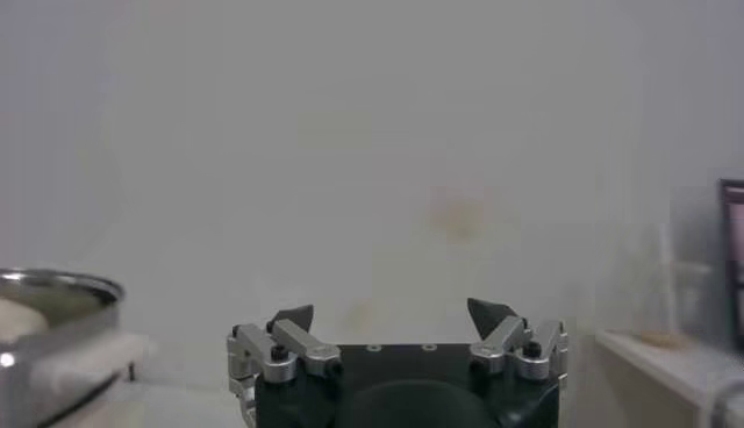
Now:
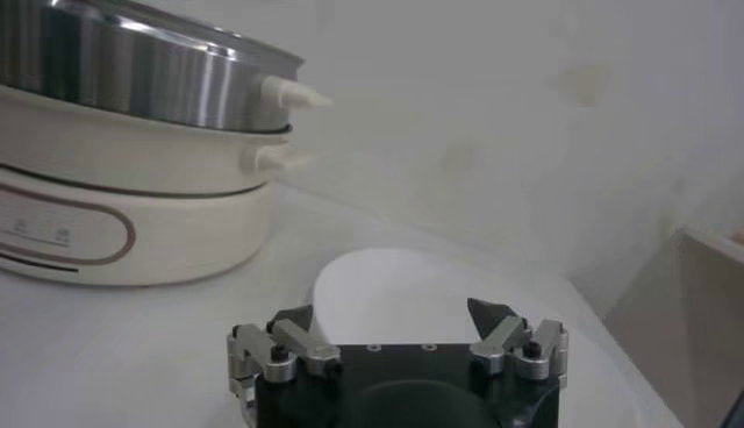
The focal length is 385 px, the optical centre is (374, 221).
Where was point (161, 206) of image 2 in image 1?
out of view
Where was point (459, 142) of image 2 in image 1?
[350, 299]
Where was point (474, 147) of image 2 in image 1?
[366, 300]
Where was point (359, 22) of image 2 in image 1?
[223, 203]
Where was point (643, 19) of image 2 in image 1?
[484, 153]
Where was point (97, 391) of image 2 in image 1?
out of view
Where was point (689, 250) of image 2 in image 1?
[606, 352]
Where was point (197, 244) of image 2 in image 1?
out of view
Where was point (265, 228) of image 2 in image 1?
out of view
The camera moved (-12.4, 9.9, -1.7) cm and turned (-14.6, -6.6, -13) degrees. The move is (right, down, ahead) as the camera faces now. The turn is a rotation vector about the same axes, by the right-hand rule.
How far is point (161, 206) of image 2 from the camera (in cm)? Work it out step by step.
In image 1: out of view, so can't triangulate
Depth by eye ≈ 30.4 cm
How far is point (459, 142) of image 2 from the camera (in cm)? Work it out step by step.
In image 1: (350, 299)
Lens distortion: small
With the camera's turn undone = (350, 299) rotated by (14.6, 6.6, 13) degrees = (389, 198)
Shift in x = 389 − 459 = -70 px
Pixels from centre = 389 − 374 = 15 px
Depth = (focal length × move right − pixels from centre × move ahead) / shift = (385 × (-12.4) − 15 × (-1.7)) / (-70) = (-4774 − (-25.5)) / (-70) = -4748.5 / (-70) = 67.8 cm
